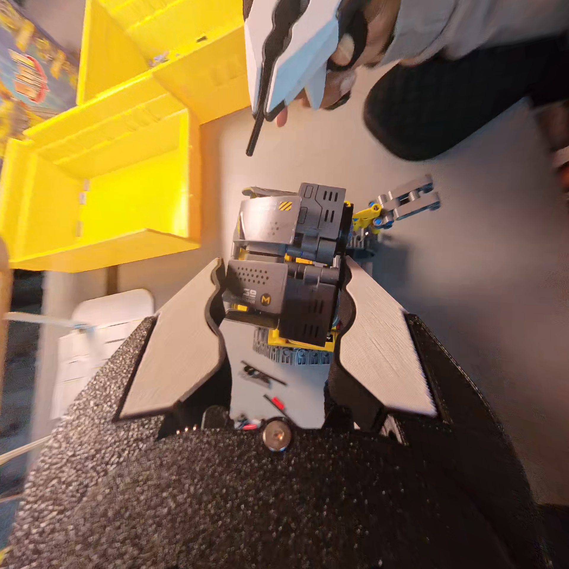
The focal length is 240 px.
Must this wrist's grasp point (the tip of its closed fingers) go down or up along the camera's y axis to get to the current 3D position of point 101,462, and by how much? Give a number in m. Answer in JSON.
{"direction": "down", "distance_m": 0.052}

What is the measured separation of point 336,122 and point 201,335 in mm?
352

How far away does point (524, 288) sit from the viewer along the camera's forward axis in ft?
0.768

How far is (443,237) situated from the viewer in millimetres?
263

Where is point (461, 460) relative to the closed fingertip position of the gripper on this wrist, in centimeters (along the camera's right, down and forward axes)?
(3.8, 5.3, -10.1)

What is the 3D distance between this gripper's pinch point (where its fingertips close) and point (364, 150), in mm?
242

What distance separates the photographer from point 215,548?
38 millimetres

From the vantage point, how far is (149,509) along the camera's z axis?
4.2 cm

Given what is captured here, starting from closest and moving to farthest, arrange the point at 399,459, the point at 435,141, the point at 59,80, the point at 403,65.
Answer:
the point at 399,459
the point at 435,141
the point at 403,65
the point at 59,80

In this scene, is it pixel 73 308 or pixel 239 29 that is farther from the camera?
pixel 73 308

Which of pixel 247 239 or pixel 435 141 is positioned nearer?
pixel 247 239

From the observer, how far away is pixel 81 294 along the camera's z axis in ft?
1.368

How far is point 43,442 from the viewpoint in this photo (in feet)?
0.920

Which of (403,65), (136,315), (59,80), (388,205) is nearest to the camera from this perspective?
(388,205)

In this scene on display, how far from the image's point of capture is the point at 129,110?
1.115 ft

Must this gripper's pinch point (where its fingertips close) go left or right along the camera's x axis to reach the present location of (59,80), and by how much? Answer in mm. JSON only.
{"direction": "left", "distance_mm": 386}

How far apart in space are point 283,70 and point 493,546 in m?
0.200

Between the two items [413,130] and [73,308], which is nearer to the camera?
[413,130]

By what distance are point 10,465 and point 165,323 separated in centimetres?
216.7

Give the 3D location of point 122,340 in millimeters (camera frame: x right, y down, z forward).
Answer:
(-244, 84, 360)

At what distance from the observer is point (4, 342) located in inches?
9.24

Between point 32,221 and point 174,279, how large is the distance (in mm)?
255

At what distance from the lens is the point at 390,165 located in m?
0.293

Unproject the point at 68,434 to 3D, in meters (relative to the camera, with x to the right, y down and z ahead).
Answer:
(-0.050, 0.035, 0.055)

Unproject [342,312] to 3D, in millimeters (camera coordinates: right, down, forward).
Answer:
(26, 13, 108)

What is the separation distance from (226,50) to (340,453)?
405 mm

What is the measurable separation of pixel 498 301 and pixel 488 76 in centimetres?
23.8
